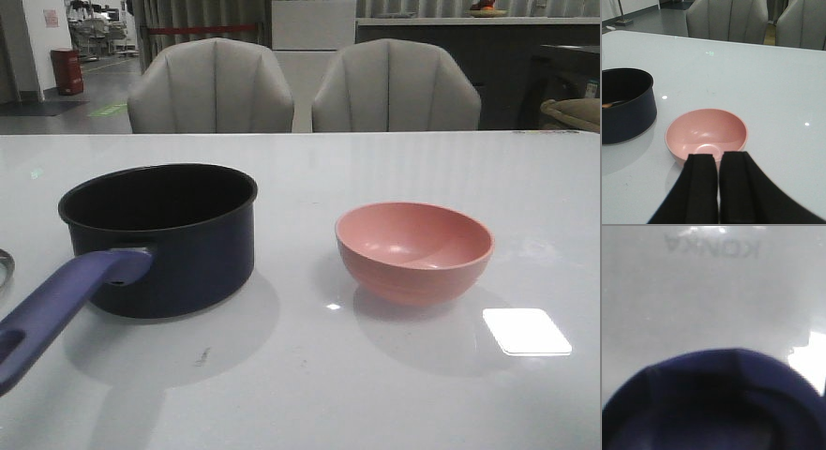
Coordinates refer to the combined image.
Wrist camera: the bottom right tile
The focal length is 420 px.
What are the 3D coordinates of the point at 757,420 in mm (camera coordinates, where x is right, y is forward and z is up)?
(11, 110, -21)

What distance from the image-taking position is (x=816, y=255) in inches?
6.10

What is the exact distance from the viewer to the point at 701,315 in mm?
160

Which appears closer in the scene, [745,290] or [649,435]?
[649,435]

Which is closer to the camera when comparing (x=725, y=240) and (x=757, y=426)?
(x=757, y=426)

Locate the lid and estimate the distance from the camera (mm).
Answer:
(704, 247), 151 mm

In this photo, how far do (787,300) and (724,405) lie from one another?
6.5cm

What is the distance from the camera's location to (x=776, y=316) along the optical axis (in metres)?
0.161

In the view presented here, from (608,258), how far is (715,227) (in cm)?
4.1

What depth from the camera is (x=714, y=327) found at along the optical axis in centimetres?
16.1

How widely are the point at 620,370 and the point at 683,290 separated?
0.129ft

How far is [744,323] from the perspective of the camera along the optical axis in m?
0.162

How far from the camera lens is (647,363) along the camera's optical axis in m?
0.163

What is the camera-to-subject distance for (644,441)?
109 mm

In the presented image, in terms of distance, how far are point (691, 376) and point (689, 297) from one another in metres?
0.060

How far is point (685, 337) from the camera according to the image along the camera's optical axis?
162 mm

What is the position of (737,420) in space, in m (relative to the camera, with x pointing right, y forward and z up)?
(0.006, 0.111, -0.021)
